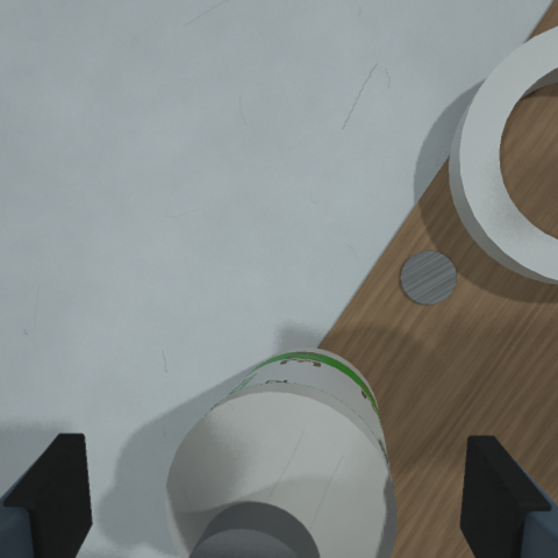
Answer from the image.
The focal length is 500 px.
The sideways correction needed to align the end effector with the coin @ (428,277) is 2.8 inches right.
Distance from the fingertips to point (149,204): 6.7 inches.
From the hand camera's perspective, the bottle @ (286,467) is offset from the gripper centerline by 0.1 inches up.
The sideways correction needed to align the end effector with the bottle @ (286,467) is 0.1 inches right.
The forward distance from the fingertips along the approach axis to the coin @ (428,277) is 4.5 inches.
Seen from the wrist camera, the coin @ (428,277) sits off the gripper axis vertically, at 1.1 inches up.
